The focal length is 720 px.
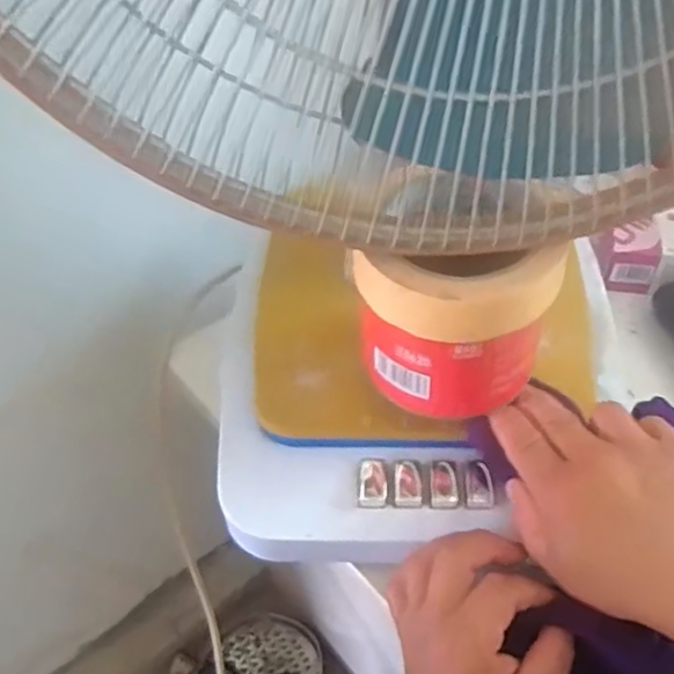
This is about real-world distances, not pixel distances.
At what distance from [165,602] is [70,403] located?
0.997ft

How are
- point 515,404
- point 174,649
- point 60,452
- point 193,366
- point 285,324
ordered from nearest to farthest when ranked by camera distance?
1. point 515,404
2. point 285,324
3. point 193,366
4. point 60,452
5. point 174,649

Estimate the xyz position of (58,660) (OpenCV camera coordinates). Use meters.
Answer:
(-0.310, 0.361, 0.772)

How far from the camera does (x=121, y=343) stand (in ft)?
2.266

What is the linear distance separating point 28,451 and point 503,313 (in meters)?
0.500

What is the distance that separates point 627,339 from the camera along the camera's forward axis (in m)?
0.551

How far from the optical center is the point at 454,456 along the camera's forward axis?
16.42 inches

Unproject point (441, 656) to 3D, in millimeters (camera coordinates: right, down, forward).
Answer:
(53, 160, 340)

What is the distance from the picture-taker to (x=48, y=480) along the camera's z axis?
68.2cm

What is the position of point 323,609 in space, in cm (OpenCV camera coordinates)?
(-1.6, 32.8, 82.6)

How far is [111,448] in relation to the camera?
0.717m

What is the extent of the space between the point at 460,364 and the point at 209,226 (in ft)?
1.302

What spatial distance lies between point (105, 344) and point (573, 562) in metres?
0.487

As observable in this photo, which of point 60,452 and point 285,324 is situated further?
point 60,452

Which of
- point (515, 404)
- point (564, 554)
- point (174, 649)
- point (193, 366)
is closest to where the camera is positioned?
point (564, 554)

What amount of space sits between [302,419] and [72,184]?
0.310m

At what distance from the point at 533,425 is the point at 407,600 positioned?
118 mm

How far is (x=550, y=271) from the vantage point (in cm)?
33.3

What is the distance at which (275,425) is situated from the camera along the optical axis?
1.439 feet

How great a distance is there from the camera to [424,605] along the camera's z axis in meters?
0.365

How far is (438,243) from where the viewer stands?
1.097 feet

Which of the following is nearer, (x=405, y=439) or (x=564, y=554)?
(x=564, y=554)

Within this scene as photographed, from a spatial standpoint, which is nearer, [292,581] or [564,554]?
[564,554]
